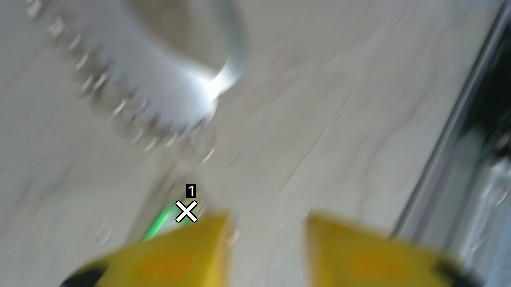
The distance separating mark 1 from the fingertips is 11.6 cm.
